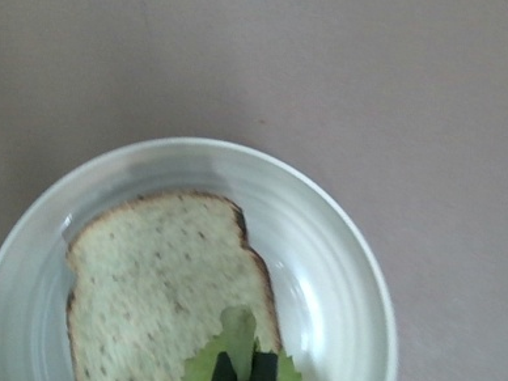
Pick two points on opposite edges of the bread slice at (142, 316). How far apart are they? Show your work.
Actual size: about 10.1 cm
Edge pixels: (69, 333), (271, 288)
Apparent size = sqrt((271 - 69)^2 + (333 - 288)^2) = 207 px
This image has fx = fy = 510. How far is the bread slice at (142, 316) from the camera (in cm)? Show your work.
Depth = focal length * actual size / apparent size = 510 * 10.1 / 207 = 24.9 cm
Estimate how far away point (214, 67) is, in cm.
27.4
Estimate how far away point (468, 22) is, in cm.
27.5
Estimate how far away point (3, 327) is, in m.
0.244
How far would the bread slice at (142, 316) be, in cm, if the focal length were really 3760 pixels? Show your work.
Depth = focal length * actual size / apparent size = 3760 * 10.1 / 207 = 183.5 cm
